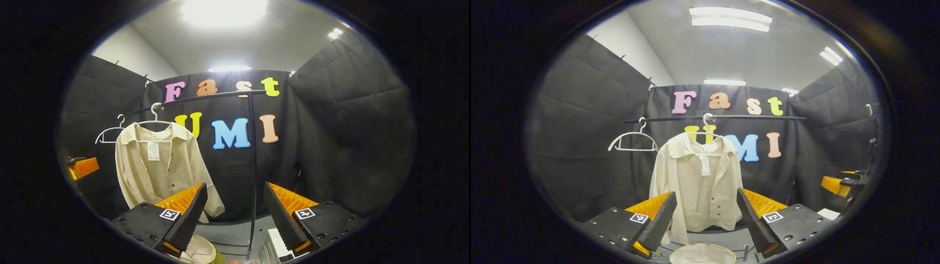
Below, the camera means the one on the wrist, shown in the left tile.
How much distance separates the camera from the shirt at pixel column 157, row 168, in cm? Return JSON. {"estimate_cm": 42.3}
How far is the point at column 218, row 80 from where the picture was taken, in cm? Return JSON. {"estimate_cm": 121.9}
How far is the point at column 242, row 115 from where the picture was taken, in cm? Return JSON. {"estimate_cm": 117.8}
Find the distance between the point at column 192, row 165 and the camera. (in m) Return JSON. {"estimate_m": 0.515}
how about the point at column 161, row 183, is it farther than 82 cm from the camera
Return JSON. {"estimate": false}
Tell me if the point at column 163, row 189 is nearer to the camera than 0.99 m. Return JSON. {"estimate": true}
